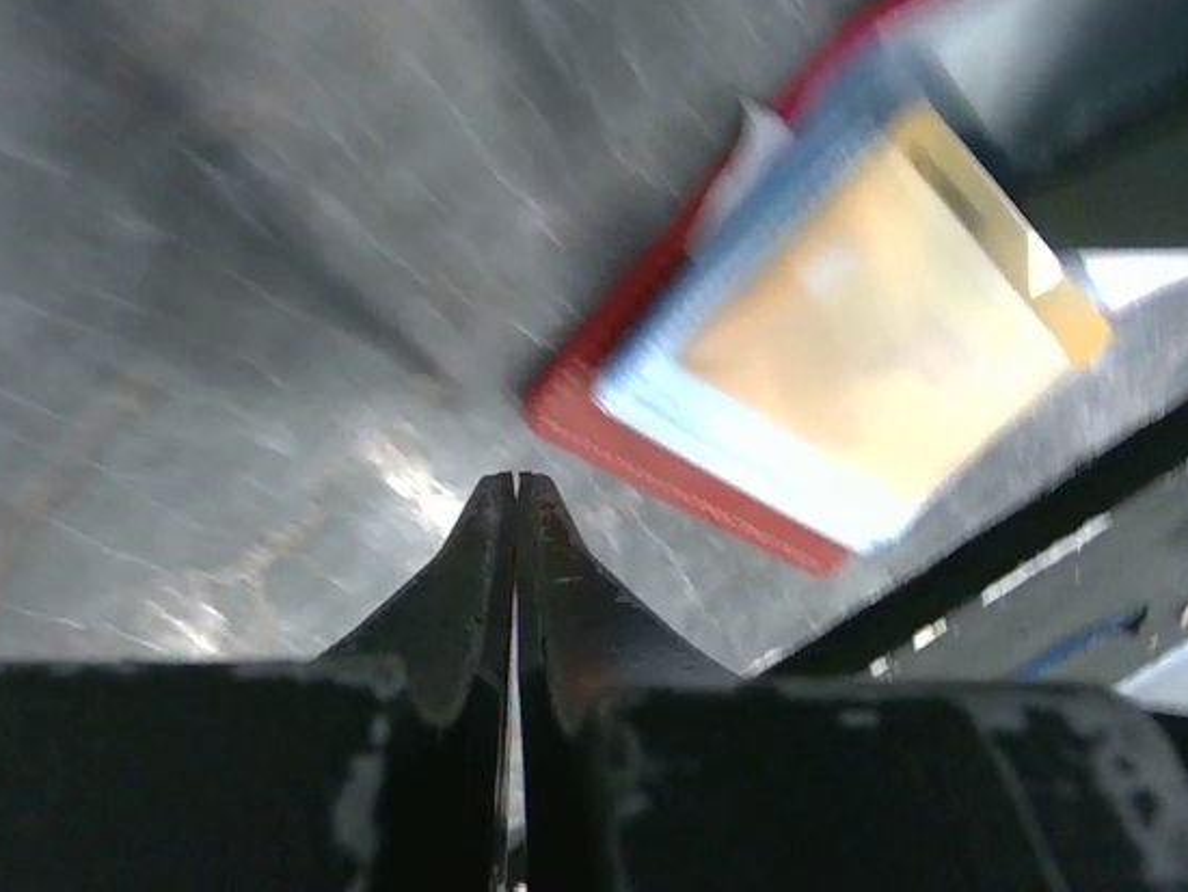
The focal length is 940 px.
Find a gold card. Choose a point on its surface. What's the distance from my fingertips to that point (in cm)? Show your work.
Where the fingertips would meet: at (516, 493), depth ≈ 14.9 cm
Gold card: at (912, 320), depth ≈ 16.3 cm
Forward = object depth - fingertip depth = 16.3 - 14.9 = 1.4 cm
Right of the fingertips ≈ 6.9 cm
Down from the fingertips ≈ -2.8 cm
Straight-line distance = sqrt(forward^2 + right^2 + down^2) = sqrt(1.4^2 + 6.9^2 + (-2.8)^2) = 7.6 cm
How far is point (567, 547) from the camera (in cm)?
10.9
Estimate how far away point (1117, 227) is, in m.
0.156
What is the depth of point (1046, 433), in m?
0.231
